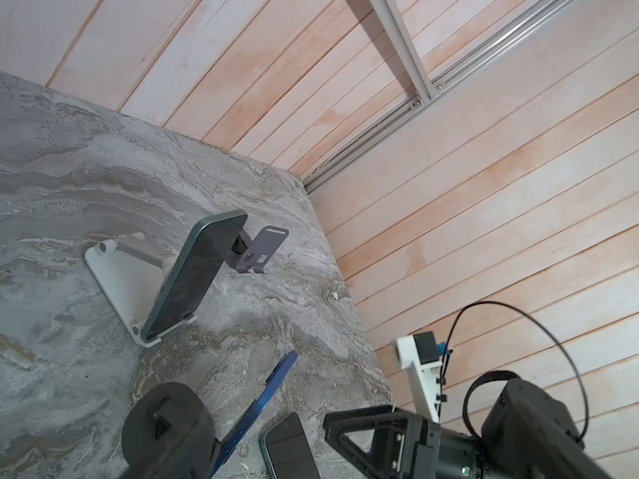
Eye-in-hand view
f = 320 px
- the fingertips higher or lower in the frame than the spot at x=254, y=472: higher
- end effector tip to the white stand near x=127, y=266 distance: 364mm
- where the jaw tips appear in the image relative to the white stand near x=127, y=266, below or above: below
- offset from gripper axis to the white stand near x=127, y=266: left: 251mm; down: 98mm
